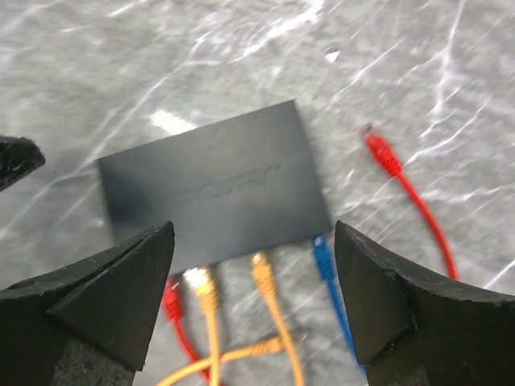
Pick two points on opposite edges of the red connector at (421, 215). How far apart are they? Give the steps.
Real size ≈ 13.0 cm
Edges: (365, 125), (457, 271)
Size in pixels = √((457 - 365)² + (271 - 125)²) = 173 px
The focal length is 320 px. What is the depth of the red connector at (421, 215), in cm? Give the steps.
Depth = focal length × real size / size in pixels = 320 × 13.0 / 173 = 24.0 cm
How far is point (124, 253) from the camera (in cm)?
10.3
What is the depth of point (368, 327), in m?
0.099
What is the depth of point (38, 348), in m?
0.063
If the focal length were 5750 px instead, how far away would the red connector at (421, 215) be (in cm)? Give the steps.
Depth = focal length × real size / size in pixels = 5750 × 13.0 / 173 = 432.1 cm
